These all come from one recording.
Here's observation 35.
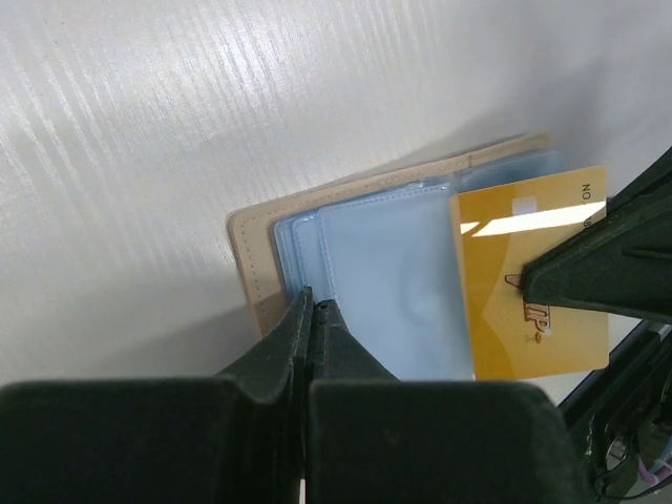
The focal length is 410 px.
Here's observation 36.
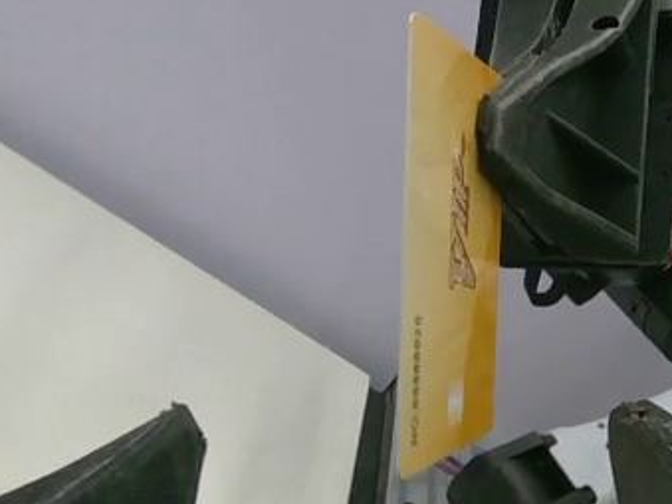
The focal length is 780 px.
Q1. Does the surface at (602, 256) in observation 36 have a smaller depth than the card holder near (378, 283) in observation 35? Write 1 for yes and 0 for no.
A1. 0

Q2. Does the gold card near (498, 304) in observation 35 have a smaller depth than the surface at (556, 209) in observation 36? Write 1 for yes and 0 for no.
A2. 1

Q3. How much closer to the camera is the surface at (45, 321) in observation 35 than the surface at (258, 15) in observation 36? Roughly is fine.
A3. 23 inches

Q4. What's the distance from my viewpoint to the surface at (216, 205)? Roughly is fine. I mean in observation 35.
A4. 5 inches

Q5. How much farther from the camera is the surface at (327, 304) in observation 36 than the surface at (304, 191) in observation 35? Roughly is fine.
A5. 25 inches

